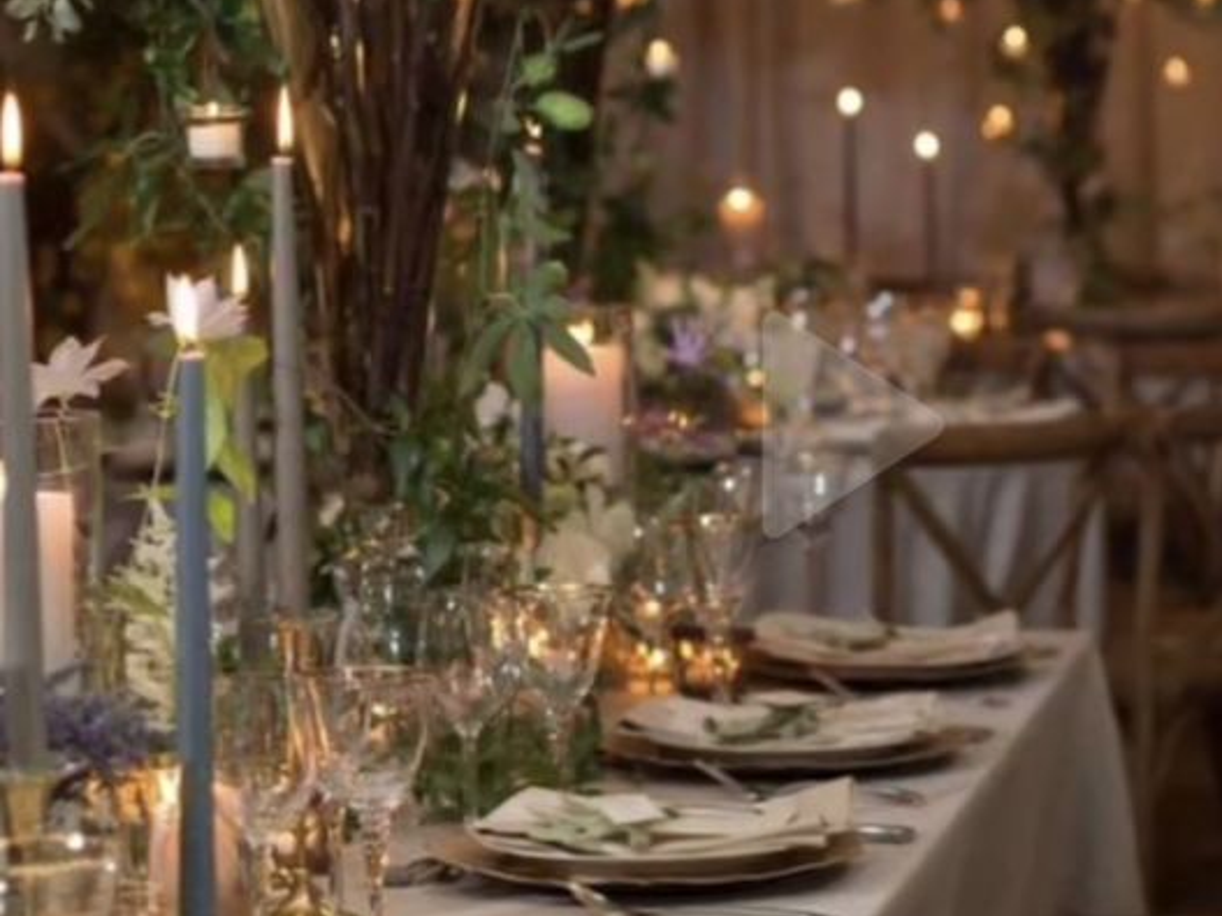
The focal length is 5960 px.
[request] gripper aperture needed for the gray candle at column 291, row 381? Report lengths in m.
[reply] 0.019 m
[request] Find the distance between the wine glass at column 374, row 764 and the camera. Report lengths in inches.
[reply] 154.9 in
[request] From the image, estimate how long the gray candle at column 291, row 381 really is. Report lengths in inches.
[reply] 14.9 in
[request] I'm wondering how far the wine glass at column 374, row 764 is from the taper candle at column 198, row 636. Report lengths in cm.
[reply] 49.8 cm
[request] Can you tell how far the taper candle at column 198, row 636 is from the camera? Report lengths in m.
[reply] 3.448 m
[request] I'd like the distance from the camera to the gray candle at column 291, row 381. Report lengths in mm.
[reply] 4245 mm
